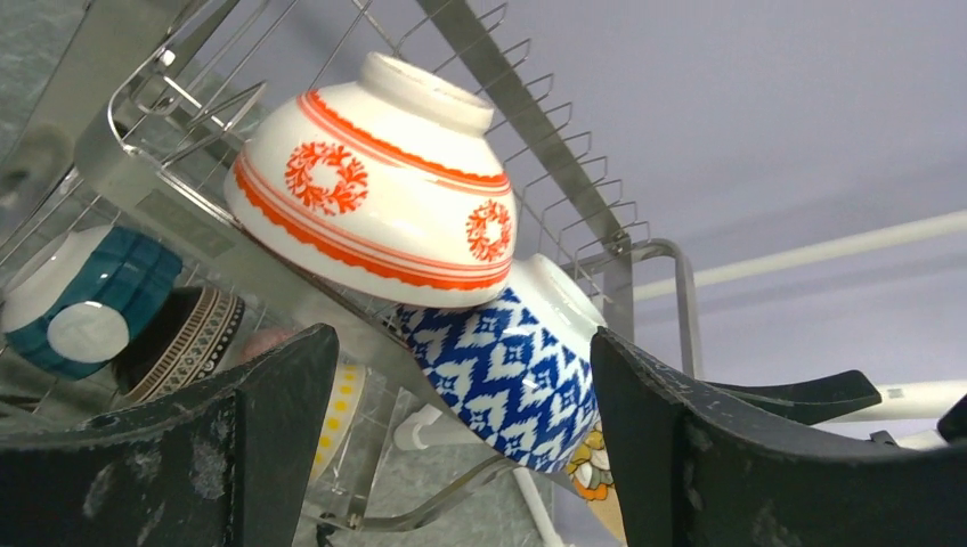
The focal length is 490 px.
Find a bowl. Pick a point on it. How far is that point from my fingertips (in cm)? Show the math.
Where the fingertips would meet: pixel (462, 334), depth ≈ 14.9 cm
Bowl: pixel (86, 293), depth ≈ 31.0 cm
Ahead = object depth - fingertip depth = 31.0 - 14.9 = 16.1 cm
Right of the fingertips ≈ -24.6 cm
Down from the fingertips ≈ -0.7 cm
Distance = sqrt(ahead^2 + right^2 + down^2) = sqrt(16.1^2 + (-24.6)^2 + (-0.7)^2) = 29.4 cm
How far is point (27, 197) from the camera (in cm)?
22.3
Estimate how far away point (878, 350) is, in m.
0.741
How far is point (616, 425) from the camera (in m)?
0.120
